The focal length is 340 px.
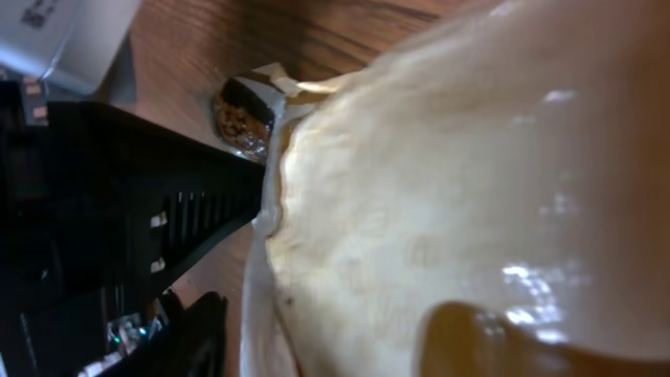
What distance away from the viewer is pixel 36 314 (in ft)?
0.245

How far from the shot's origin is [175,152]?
12.1 cm

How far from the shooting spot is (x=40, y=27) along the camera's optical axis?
0.224 feet

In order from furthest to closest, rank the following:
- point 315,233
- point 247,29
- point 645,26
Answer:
point 247,29, point 315,233, point 645,26

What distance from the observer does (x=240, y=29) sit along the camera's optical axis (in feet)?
0.536

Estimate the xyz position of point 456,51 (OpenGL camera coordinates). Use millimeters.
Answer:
(32, 34, -85)

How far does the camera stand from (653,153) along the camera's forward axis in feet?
0.208

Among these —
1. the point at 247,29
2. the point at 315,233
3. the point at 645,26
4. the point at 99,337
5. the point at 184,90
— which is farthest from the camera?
the point at 184,90

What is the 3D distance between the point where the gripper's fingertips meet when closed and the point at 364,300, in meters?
0.029

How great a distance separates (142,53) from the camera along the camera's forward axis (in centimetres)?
28.8

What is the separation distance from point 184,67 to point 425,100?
0.190m

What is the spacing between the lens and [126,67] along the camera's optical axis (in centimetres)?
32.1

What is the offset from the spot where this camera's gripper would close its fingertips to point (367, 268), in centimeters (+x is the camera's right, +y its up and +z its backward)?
(1.3, 0.6, -2.4)

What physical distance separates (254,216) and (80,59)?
97 mm

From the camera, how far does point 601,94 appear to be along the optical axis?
0.066 metres

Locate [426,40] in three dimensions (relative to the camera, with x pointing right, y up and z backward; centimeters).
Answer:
(2.6, 4.0, -9.3)

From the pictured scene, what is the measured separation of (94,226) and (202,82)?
151 millimetres

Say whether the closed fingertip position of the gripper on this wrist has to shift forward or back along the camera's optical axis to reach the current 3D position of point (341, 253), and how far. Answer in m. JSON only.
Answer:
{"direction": "forward", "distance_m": 0.032}

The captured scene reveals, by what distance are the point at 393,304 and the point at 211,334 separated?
5.8 cm

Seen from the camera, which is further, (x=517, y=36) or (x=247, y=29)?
(x=247, y=29)

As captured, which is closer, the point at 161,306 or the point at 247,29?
the point at 247,29

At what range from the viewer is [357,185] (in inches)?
4.65

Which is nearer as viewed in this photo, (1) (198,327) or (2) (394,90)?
(1) (198,327)

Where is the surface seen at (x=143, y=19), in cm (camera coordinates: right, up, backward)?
(-15.0, 13.4, -26.8)

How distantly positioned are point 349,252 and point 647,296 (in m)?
0.080

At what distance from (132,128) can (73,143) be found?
0.079ft

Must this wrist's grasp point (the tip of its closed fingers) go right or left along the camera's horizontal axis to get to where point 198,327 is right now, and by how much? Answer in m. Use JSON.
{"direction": "left", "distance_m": 0.030}
